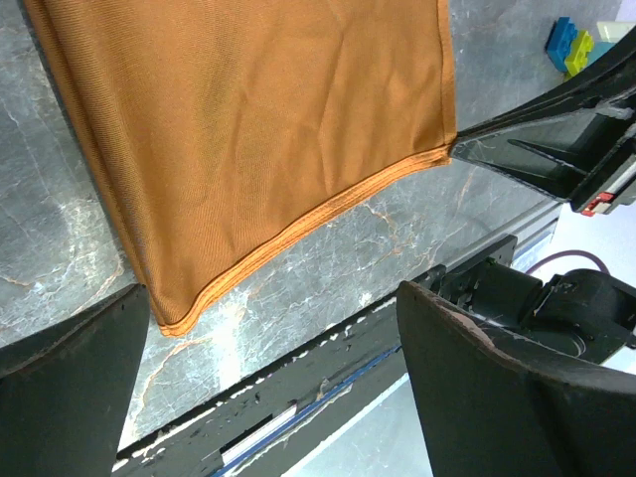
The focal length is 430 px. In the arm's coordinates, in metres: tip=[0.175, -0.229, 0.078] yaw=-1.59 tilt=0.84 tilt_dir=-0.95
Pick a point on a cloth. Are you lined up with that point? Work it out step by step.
Cloth: pixel (258, 108)
Spot straight below the gripper: (172, 236)
Error right in the picture: about 0.054 m
Error up in the picture: about 0.051 m
Picture right, in the arm's axes = (cos(yaw), sin(yaw)) = (cos(-1.59), sin(-1.59)) = (-0.019, -1.000)
Picture up, in the arm's axes = (-sin(yaw), cos(yaw)) = (1.000, -0.019)
Move = error right * picture right + error up * picture up = 0.054 * (-0.019, -1.000) + 0.051 * (1.000, -0.019) = (0.050, -0.055) m
Target = tip + move = (0.175, -0.229) + (0.050, -0.055) = (0.225, -0.284) m
Length of the move = sqrt(0.050^2 + (-0.055)^2) = 0.074 m
Lined up (within 0.02 m)? 0.074 >= 0.02, so no
